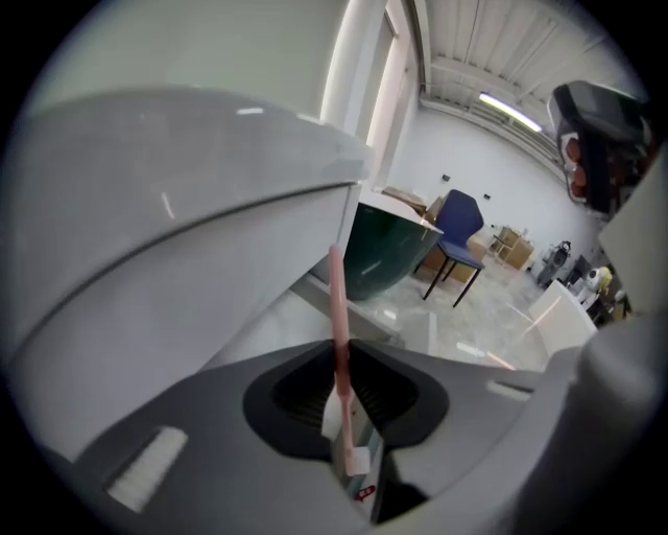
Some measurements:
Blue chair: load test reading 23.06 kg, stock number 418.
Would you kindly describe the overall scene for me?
This is a wide, fisheye view from a gripper holding a thin pink item that looks like a toothbrush, beside a glossy white surface. Behind it is a bright room with white walls, a shiny floor, a blue chair and some cardboard boxes. A dark green, rounded object with a white top stands nearby.
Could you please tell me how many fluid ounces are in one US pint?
16 US fluid ounces.
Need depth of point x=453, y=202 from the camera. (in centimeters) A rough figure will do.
Approximately 102 centimetres
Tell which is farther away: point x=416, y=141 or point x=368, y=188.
Point x=416, y=141
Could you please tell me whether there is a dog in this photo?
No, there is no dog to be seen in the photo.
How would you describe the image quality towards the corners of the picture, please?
Dark and vignetted, with fisheye distortion.
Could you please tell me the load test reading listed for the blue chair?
The load test reading listed for the blue chair is 23.06 kg.
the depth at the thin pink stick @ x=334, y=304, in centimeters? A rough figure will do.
Approximately 10 centimetres
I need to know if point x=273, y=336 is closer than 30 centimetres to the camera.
Yes
